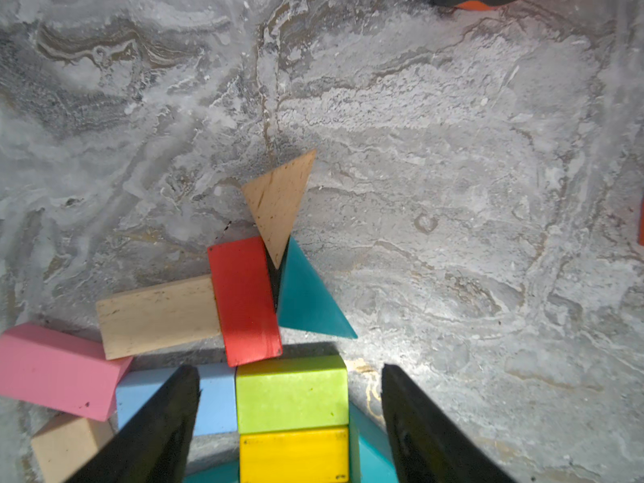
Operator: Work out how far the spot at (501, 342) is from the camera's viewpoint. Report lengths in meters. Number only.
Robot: 0.185
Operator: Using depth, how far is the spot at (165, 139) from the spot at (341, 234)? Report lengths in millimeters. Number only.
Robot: 112
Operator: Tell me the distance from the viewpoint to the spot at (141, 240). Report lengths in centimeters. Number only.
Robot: 14.1
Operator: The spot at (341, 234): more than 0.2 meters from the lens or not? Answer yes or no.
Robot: no
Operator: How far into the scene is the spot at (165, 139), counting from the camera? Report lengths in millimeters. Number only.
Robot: 140
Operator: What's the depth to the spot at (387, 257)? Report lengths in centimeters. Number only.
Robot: 16.8
